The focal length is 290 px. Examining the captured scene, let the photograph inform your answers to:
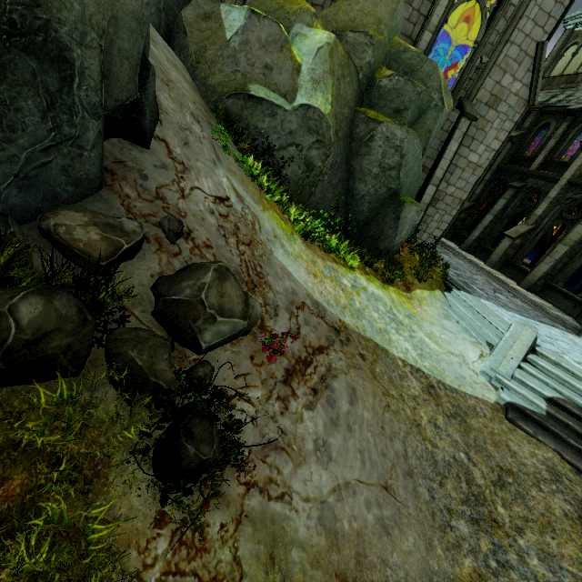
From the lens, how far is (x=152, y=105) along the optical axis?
417 centimetres

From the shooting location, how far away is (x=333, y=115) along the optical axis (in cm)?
794

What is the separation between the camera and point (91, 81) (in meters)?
3.00

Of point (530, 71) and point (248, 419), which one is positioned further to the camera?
point (530, 71)

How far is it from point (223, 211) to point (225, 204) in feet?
0.75

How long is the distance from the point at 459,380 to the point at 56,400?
769cm

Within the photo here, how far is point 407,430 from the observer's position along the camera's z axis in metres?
5.16

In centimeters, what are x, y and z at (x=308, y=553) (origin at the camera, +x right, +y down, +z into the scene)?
(18, 272, 301)

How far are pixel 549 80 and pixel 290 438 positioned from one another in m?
27.7

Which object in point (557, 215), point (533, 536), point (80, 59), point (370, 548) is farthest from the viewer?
point (557, 215)

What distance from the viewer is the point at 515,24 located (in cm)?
1153

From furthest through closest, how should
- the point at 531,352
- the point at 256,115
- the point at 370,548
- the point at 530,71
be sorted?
the point at 530,71 → the point at 531,352 → the point at 256,115 → the point at 370,548

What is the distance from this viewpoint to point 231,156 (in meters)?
6.22

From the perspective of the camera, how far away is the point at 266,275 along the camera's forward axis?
5.04 meters

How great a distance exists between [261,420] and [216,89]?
7479 mm

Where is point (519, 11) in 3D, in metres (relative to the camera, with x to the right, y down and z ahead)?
(8.92, -10.90, 11.34)

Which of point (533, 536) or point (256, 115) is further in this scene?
point (256, 115)

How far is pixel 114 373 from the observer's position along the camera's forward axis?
265 cm

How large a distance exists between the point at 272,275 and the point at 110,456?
3.38 metres

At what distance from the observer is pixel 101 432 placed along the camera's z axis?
99.4 inches

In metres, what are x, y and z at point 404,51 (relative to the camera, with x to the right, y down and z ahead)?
(3.77, -7.97, 9.68)

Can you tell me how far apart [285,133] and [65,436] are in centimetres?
798
